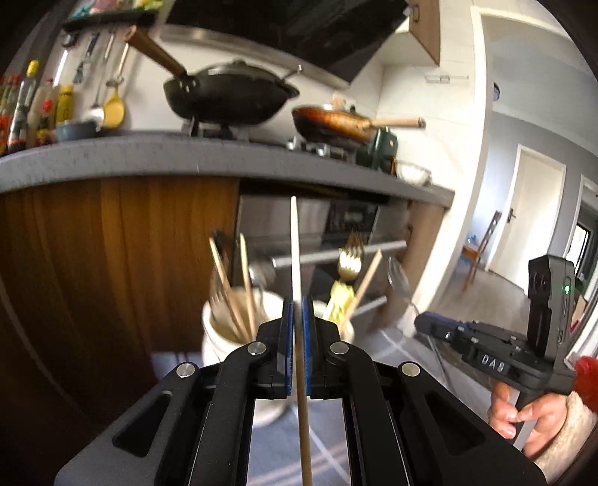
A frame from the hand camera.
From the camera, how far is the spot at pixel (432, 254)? 1.038 metres
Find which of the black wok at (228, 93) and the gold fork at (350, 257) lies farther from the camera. The black wok
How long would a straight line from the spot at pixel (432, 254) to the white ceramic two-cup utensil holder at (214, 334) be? 1.152 metres
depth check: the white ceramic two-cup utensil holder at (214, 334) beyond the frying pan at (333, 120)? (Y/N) N
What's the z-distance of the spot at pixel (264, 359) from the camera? 0.074 metres
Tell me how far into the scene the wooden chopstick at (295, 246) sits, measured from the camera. 0.151 metres
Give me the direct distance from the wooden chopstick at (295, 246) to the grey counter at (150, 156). 0.219 metres
